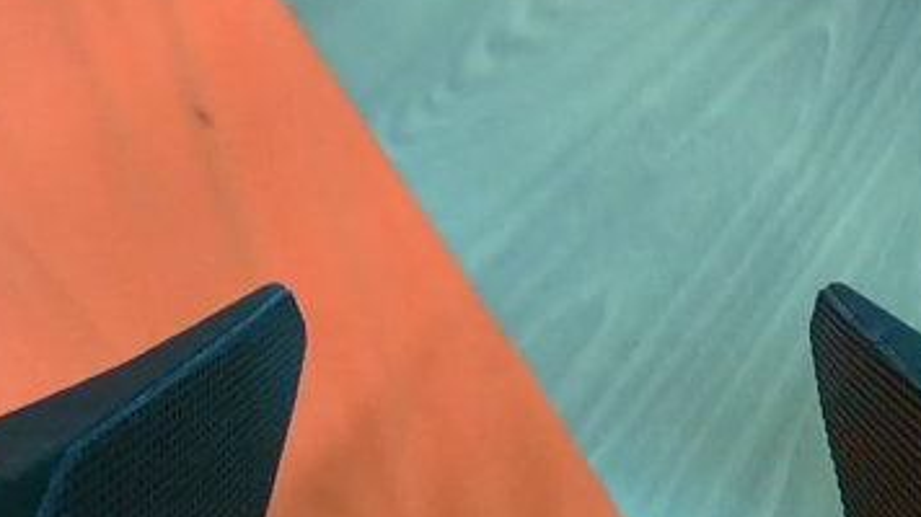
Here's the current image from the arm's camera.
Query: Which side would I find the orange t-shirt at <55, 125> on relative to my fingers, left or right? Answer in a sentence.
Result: Measured against the claw, the orange t-shirt at <55, 125> lies left.
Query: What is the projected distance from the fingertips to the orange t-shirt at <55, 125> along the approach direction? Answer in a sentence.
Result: Projected onto the approach axis, the distance from the fingertips to the orange t-shirt at <55, 125> comes to 9.2 cm.
